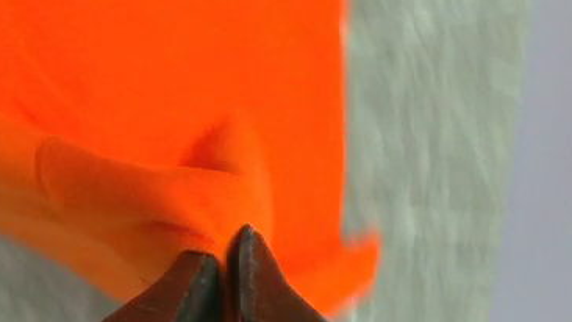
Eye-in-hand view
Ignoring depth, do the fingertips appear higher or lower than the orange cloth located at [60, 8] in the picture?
lower
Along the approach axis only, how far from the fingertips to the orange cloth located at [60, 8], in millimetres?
about 169 mm
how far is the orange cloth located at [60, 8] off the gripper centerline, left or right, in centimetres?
8.9 cm to the left
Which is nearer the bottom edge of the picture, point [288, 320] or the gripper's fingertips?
point [288, 320]
